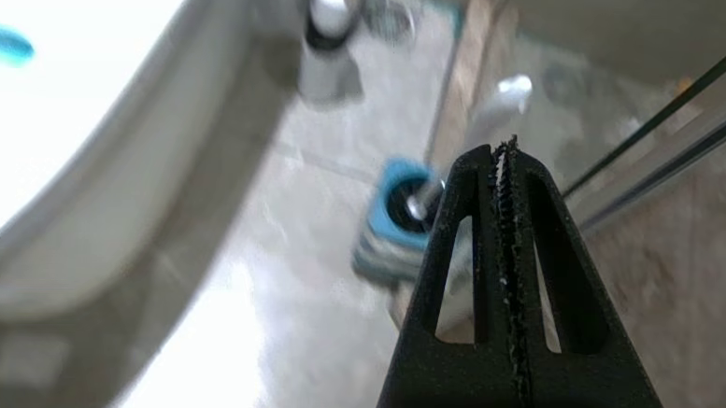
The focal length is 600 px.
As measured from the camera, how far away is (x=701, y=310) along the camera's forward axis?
2.808ft

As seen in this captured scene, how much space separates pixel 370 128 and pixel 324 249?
0.207 meters

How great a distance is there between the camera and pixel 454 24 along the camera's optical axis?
102.0 centimetres

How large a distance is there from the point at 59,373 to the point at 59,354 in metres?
0.023

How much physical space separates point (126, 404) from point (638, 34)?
0.882 meters

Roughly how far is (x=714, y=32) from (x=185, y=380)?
2.933 feet

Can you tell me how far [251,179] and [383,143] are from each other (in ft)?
0.659

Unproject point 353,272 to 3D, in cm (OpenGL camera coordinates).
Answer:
(-1.0, -9.3, -83.2)

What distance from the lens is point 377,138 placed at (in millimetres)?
919

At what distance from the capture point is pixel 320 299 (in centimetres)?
81.1

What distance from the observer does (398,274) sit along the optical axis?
28.72 inches

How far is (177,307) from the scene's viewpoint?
2.574 feet

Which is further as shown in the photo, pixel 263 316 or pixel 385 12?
pixel 385 12

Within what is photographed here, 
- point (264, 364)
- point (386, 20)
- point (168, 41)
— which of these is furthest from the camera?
point (386, 20)

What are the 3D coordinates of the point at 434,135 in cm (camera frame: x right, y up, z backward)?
(11.0, 10.4, -91.1)

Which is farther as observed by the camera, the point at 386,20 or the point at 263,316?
the point at 386,20

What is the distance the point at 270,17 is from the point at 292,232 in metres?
0.363

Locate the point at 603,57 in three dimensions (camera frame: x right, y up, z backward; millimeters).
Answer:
(400, 245, -958)

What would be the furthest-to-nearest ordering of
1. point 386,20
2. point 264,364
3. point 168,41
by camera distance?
1. point 386,20
2. point 264,364
3. point 168,41

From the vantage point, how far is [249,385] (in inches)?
29.86

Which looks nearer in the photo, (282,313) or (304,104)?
(282,313)

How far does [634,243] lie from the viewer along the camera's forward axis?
0.883 m

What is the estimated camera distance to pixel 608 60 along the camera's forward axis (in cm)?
95.9
